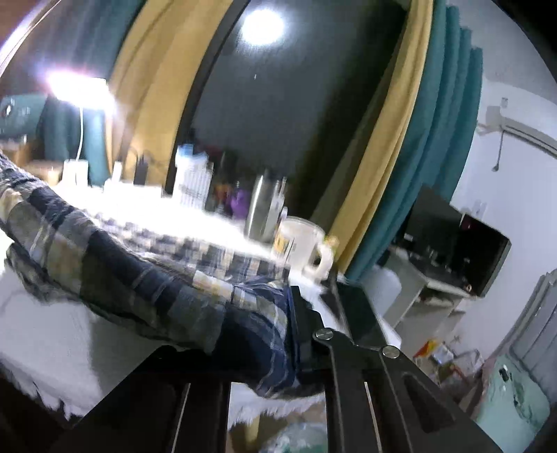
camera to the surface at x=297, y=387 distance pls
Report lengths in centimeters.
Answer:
~6.7 cm.
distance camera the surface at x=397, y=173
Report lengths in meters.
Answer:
~0.733 m.
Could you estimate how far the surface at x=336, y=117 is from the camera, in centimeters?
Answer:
~75.5 cm.
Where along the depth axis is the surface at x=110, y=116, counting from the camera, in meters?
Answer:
~0.377 m.
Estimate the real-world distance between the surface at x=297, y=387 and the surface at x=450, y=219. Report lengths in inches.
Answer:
~62.4 in.
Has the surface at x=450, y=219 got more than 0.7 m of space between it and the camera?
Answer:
Yes.
